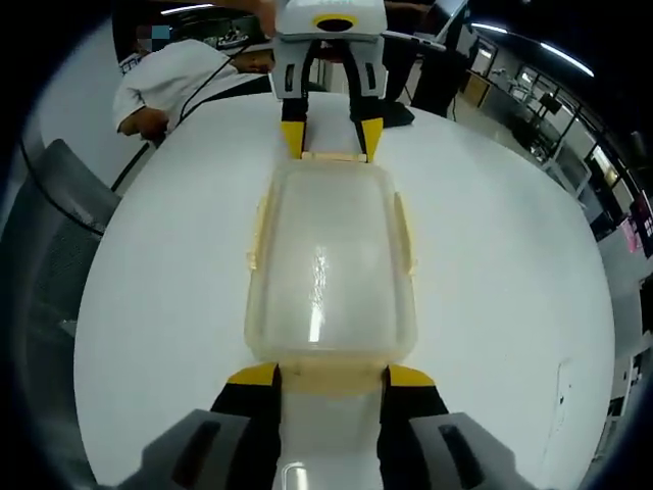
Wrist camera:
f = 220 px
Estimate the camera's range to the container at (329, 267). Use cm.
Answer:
15.4 centimeters
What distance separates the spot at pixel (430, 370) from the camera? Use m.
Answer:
0.126 meters
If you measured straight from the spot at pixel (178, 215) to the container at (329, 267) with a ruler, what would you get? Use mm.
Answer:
153 millimeters
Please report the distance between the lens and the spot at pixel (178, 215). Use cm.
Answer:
16.7 centimeters
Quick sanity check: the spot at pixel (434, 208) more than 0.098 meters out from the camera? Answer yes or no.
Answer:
yes
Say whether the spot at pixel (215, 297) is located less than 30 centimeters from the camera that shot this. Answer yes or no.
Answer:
yes
